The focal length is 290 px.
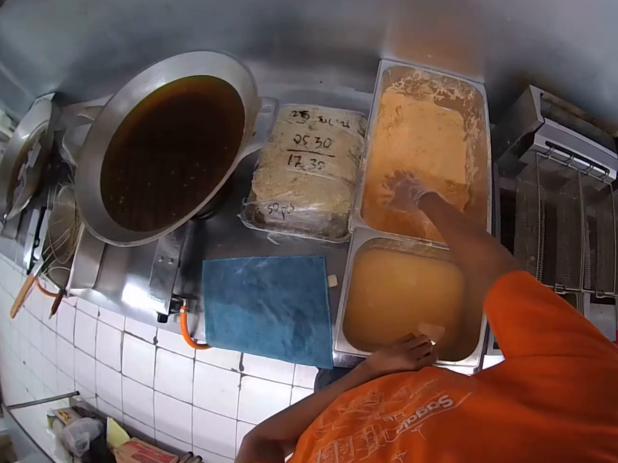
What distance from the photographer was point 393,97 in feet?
2.703

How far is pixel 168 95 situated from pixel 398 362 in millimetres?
841

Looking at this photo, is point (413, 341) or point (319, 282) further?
point (319, 282)

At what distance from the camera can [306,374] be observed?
1.437m

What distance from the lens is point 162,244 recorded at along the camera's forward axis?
0.726m

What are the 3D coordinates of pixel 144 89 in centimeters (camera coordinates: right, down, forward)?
(-48.9, -40.3, 66.6)

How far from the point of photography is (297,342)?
0.693 m

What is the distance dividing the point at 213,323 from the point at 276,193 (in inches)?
14.89

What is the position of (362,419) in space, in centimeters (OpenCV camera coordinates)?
(6.1, 25.0, 32.4)

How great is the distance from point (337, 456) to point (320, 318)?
17.75 inches

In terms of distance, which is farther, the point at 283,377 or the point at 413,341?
the point at 283,377

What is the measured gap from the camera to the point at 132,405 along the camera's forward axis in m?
1.485

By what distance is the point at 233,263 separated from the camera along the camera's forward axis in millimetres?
753

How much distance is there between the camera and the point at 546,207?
0.673 metres

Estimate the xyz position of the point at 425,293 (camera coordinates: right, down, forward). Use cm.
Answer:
(28.1, 15.1, 65.7)

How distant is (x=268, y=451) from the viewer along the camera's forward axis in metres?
0.374

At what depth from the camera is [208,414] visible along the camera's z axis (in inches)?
56.38

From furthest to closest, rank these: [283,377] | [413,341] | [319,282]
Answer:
[283,377]
[319,282]
[413,341]

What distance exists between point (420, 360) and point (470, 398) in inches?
10.48

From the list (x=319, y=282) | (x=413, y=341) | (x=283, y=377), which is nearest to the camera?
(x=413, y=341)

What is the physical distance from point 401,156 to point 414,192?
0.679 feet

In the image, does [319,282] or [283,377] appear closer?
[319,282]

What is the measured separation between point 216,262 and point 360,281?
0.387 meters
